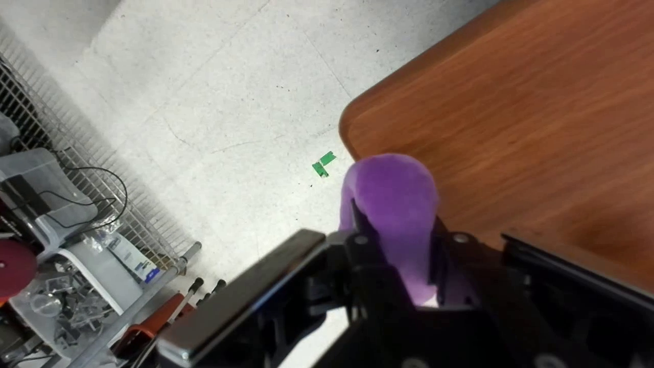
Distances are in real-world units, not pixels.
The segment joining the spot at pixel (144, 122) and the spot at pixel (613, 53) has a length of 1.088 meters.
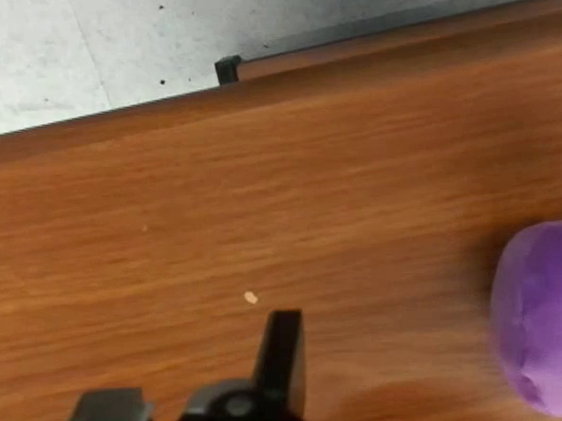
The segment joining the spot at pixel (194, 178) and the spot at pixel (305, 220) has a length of 0.043 meters.
